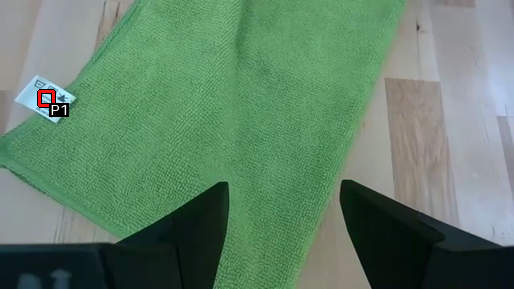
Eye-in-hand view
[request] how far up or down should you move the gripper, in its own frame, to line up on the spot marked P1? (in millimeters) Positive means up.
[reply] +28
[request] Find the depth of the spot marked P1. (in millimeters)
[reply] 171
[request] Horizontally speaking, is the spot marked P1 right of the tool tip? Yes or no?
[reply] No.
